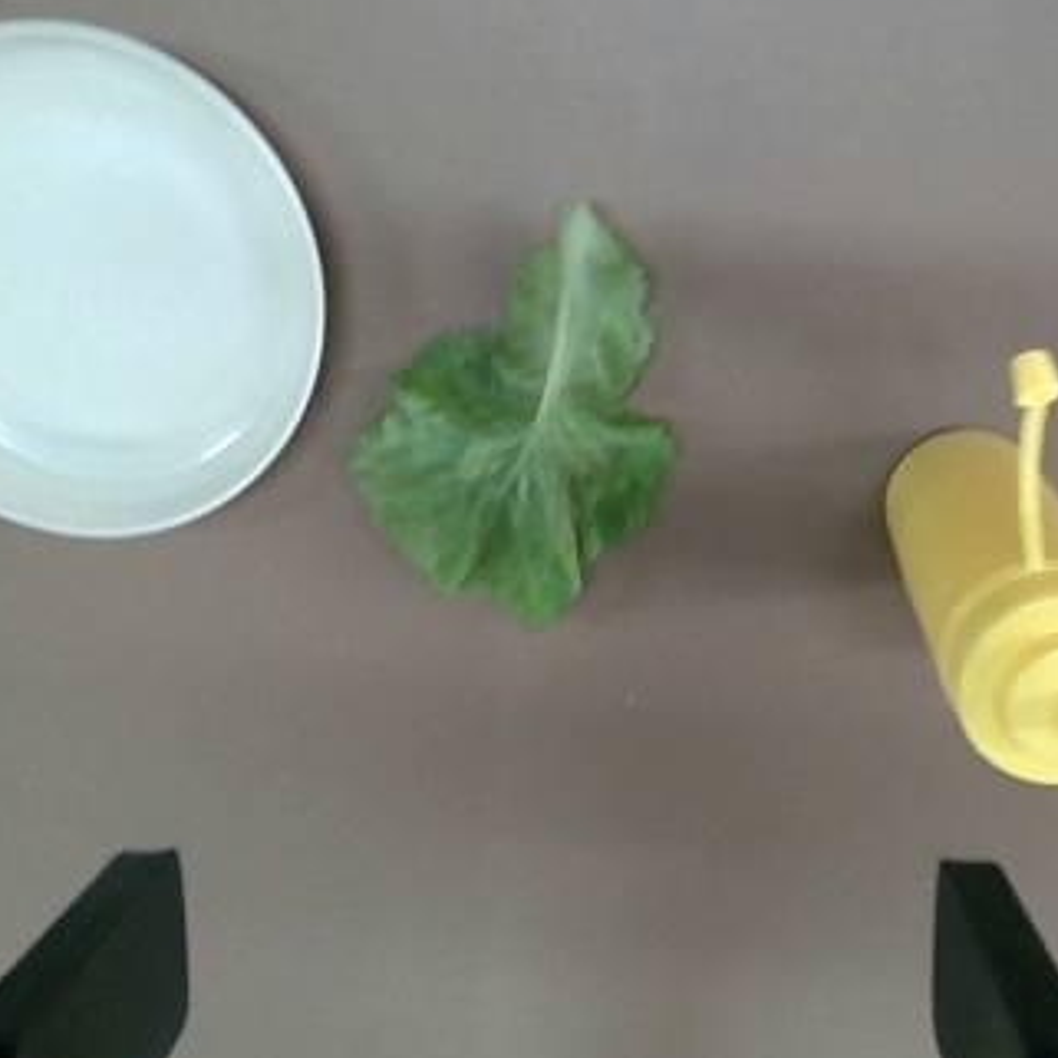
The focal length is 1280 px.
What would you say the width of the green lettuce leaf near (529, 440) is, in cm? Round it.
14 centimeters

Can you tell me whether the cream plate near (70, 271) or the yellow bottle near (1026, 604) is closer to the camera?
the yellow bottle

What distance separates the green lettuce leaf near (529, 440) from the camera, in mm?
502 millimeters

